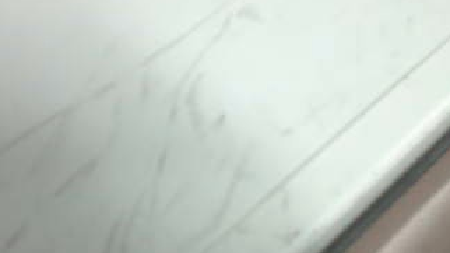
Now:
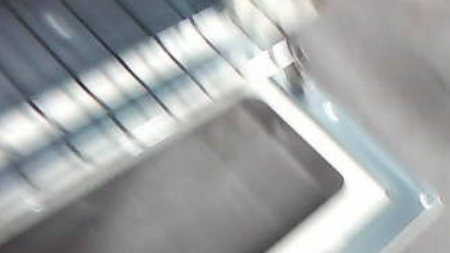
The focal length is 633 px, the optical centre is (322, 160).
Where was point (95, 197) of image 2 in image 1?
out of view
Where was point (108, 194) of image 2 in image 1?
out of view
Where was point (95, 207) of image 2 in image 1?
out of view
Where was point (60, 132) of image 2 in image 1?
out of view
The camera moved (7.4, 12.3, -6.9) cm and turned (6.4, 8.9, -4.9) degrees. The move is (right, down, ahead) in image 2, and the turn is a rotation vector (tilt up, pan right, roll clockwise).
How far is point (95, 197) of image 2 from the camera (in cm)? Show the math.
Match in image 1: out of view, so can't triangulate
Depth ≈ 35.3 cm
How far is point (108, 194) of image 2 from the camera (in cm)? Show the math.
Match in image 1: out of view, so can't triangulate
Depth ≈ 35.6 cm
